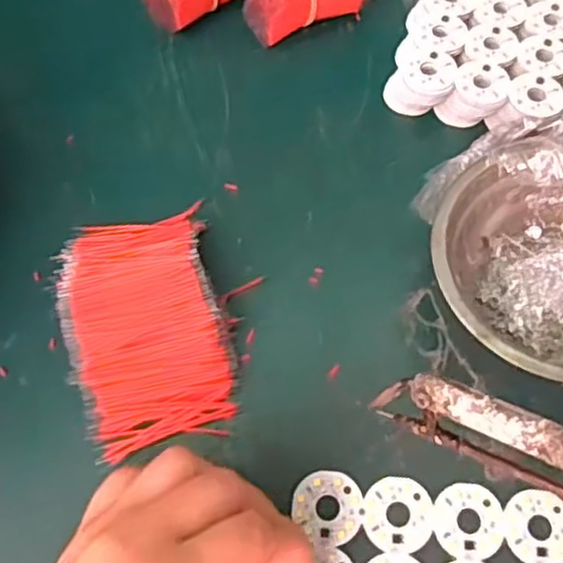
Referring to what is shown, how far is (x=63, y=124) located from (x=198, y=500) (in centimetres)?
24.7

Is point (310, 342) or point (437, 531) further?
point (310, 342)

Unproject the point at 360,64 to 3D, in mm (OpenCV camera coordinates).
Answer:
(50, -136, 433)

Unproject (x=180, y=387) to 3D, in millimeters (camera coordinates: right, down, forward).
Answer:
(-46, 49, 340)

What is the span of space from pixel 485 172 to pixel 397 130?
76mm

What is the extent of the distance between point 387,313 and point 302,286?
1.81 inches

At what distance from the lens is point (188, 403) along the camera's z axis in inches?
13.36

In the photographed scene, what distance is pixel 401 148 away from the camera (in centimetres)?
40.5

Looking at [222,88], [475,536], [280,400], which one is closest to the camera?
[475,536]

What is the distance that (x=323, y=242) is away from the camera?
1.241 ft

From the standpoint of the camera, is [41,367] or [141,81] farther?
[141,81]

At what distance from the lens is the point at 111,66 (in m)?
0.441

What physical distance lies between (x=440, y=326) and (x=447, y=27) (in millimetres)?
181

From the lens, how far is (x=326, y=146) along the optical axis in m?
0.407

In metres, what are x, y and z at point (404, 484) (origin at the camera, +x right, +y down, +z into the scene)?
(0.056, 0.090, 0.322)

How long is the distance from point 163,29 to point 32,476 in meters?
0.274

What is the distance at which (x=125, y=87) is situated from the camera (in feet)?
1.427

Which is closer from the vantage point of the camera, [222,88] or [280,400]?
[280,400]

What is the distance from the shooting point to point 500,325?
0.347m

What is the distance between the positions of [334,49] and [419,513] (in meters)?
0.279

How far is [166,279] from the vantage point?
0.352 m

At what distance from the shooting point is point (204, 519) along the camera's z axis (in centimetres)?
27.4

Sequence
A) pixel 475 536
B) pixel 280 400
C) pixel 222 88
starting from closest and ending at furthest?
1. pixel 475 536
2. pixel 280 400
3. pixel 222 88
